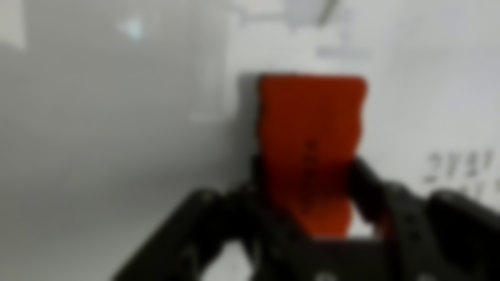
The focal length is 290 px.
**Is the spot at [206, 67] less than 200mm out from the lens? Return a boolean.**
True

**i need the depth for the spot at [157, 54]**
135mm.

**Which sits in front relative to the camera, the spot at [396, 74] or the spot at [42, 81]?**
The spot at [42, 81].

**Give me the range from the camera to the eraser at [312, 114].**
146mm.

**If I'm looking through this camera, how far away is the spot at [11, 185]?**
122mm.

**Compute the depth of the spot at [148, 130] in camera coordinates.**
141mm.

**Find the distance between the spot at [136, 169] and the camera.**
143mm.

